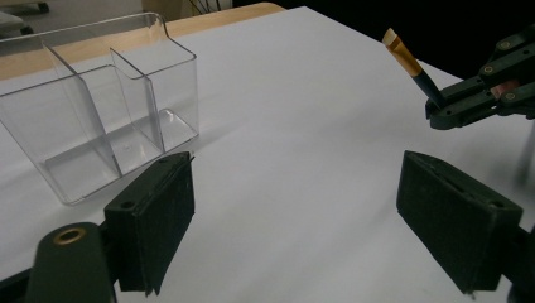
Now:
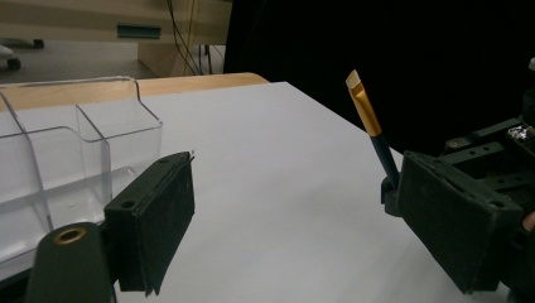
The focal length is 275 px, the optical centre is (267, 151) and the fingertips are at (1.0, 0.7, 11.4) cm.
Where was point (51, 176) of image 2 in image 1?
[106, 120]
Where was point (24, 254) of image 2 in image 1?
[100, 190]
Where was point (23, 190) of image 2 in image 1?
[82, 137]
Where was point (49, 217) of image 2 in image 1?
[114, 157]
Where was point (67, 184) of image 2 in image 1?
[122, 127]
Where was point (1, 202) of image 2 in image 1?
[67, 150]
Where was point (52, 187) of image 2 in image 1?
[111, 130]
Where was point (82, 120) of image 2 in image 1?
[119, 61]
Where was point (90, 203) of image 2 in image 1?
[140, 145]
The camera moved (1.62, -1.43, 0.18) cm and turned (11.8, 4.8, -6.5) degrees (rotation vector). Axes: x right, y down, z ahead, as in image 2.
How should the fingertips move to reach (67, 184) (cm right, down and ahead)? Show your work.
In image 1: (122, 127)
Lens distortion: small
Corrected for the turn = (122, 127) rotated by (-11.8, -4.8, 6.5) degrees = (92, 166)
Disparity in x = 92 - 67 = 25 px
Pixels from centre = 92 - 267 = -175 px
Depth = (focal length * move right - pixels from centre * move ahead) / disparity = (275 * 1.62 - (-175) * 0.18) / 25 = (445.5 - (-31.5)) / 25 = 477 / 25 = 19.1 cm
Right of the camera: about -14.1 cm
Down from the camera: about 2.3 cm
From the fingertips = (right, down, depth) - fingertips = (-14.1, 2.3, 19.1) - (1.0, 0.7, 11.4) = (-15.1, 1.6, 7.7) cm
Is that point where the fingertips would close? no
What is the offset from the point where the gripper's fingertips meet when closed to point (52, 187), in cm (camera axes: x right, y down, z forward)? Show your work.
In image 1: (111, 130)
Lens distortion: small
Corrected for the turn = (111, 130) rotated by (-11.8, -4.8, 6.5) degrees = (80, 167)
Disparity in x = 80 - 52 = 28 px
Pixels from centre = 80 - 267 = -187 px
Depth = (focal length * move right - pixels from centre * move ahead) / disparity = (275 * 1.62 - (-187) * 0.18) / 28 = (445.5 - (-33.66)) / 28 = 479.16 / 28 = 17.1 cm
Right of the camera: about -13.6 cm
Down from the camera: about 2.3 cm
From the fingertips = (right, down, depth) - fingertips = (-13.6, 2.3, 17.1) - (1.0, 0.7, 11.4) = (-14.6, 1.6, 5.7) cm
Is that point where the fingertips would close? no
